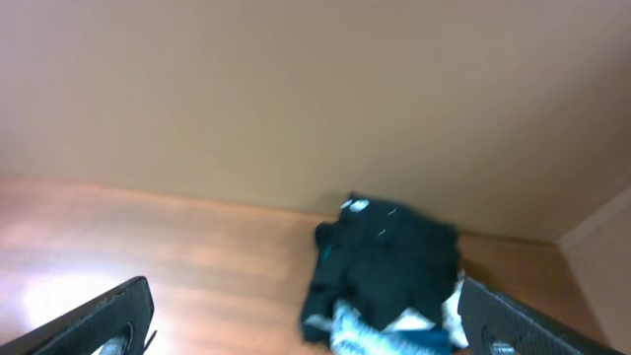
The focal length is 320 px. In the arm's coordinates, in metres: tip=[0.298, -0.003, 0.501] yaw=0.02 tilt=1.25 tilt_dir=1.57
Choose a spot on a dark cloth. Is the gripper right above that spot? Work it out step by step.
Dark cloth: pixel (386, 267)
Where the gripper would land: below the image
Error right in the image ≈ 0.136 m
Error up in the image ≈ 0.224 m
Image right, in the arm's axes = (cos(yaw), sin(yaw)) = (cos(0.02), sin(0.02)) = (1.000, 0.020)
Image up, in the arm's axes = (-sin(yaw), cos(yaw)) = (-0.020, 1.000)
Move = error right × image right + error up × image up = 0.136 × (1.000, 0.020) + 0.224 × (-0.020, 1.000) = (0.132, 0.227) m
Target = tip + move = (0.298, -0.003) + (0.132, 0.227) = (0.430, 0.224) m
Distance to move = √(0.132² + 0.227²) = 0.263 m
Lined up (within 0.02 m)? 0.263 ≥ 0.02, so no
